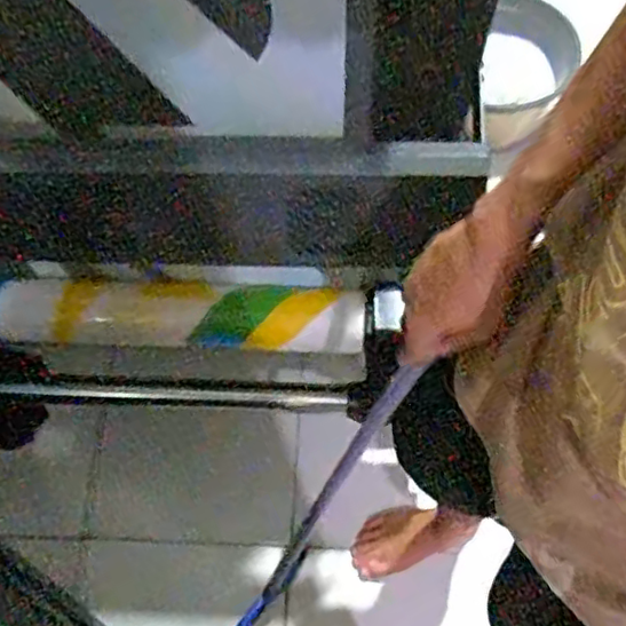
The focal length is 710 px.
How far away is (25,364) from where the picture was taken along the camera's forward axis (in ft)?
3.564

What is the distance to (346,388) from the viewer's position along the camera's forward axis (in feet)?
3.633

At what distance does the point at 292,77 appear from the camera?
78.4 centimetres

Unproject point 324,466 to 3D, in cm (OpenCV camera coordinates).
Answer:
(2.2, 29.6, 132.8)

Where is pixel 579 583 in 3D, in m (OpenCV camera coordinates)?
(0.201, 0.204, 0.509)

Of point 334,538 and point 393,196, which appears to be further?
point 334,538

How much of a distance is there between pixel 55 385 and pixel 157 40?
1.883 feet

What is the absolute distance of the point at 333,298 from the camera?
0.957 meters

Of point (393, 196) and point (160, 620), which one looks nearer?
point (393, 196)

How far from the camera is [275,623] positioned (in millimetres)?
1179

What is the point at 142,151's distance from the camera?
81.3cm

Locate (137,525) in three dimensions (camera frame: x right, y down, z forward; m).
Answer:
(-0.317, 0.388, 1.258)

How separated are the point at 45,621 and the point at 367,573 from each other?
1.809 feet

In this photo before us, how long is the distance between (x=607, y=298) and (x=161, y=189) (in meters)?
0.594

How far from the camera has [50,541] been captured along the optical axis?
3.971 feet

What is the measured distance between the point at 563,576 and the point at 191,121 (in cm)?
59.8

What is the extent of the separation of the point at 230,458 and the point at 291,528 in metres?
0.174

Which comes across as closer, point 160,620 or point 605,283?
point 605,283

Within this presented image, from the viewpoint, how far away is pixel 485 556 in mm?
1234

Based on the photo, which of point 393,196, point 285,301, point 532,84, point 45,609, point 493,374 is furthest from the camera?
point 532,84

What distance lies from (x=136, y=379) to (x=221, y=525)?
0.356 m

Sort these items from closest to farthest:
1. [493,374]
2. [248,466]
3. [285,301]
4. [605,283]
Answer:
[605,283] < [493,374] < [285,301] < [248,466]

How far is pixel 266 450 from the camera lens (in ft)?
4.326
